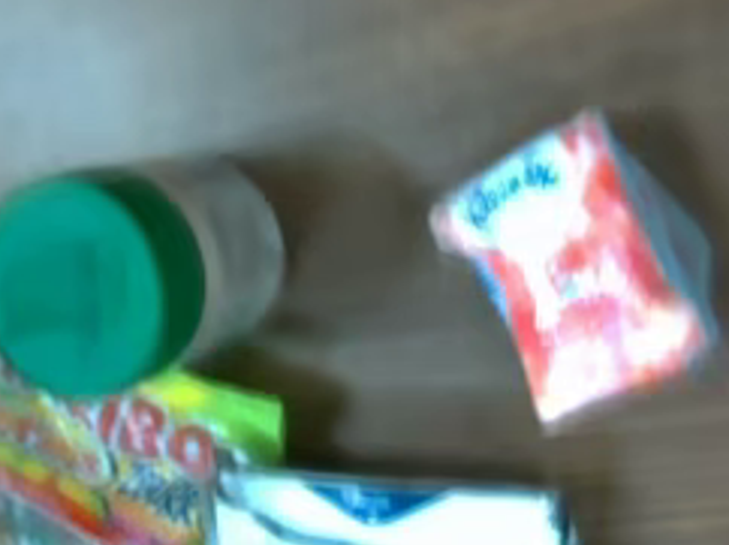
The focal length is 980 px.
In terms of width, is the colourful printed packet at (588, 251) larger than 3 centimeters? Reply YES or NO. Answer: YES
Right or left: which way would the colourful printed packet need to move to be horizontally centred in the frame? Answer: Left
